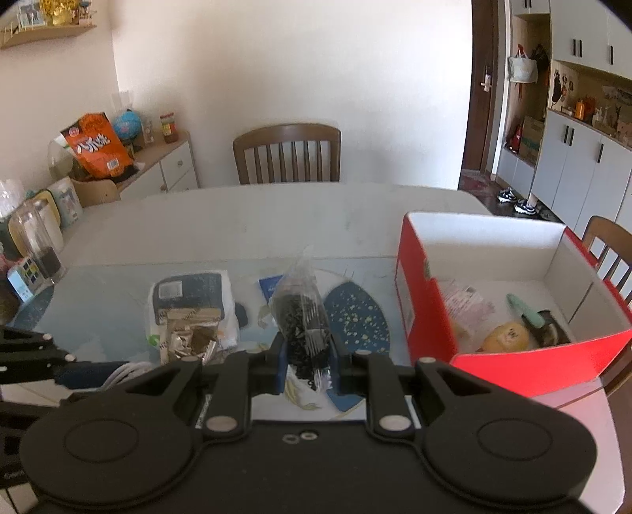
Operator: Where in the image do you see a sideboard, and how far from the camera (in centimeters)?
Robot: (166,166), 100 cm
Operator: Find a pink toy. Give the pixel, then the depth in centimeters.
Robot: The camera can't see the pink toy from here.
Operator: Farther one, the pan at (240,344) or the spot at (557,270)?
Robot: I can't find the pan in this picture.
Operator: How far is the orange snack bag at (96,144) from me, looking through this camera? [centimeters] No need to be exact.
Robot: Approximately 64 cm.
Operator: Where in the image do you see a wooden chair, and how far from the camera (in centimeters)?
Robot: (286,154), 120 cm
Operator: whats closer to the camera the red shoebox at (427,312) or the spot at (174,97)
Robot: The red shoebox at (427,312).
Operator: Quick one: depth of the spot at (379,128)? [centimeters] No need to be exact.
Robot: Approximately 115 cm.
